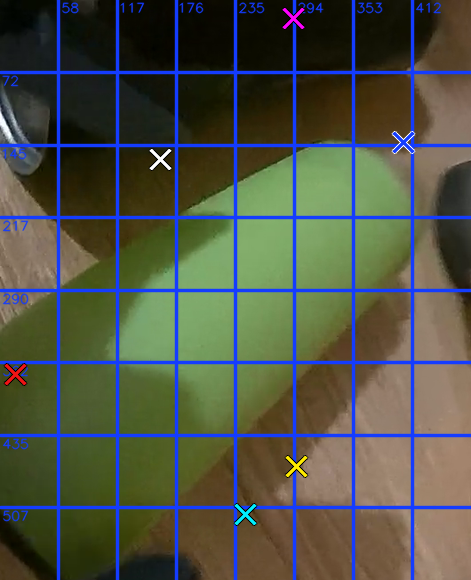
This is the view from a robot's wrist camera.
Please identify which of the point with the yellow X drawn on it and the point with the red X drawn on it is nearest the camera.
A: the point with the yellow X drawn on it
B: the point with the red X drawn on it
B
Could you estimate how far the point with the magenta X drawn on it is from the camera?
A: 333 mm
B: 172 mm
B
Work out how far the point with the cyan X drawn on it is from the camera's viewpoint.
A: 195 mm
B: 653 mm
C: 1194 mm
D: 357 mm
A
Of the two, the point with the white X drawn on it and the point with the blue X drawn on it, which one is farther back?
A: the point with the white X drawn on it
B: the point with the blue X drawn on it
B
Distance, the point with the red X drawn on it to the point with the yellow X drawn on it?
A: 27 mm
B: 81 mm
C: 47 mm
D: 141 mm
D
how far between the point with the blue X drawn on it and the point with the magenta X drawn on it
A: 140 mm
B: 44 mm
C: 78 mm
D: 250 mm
A
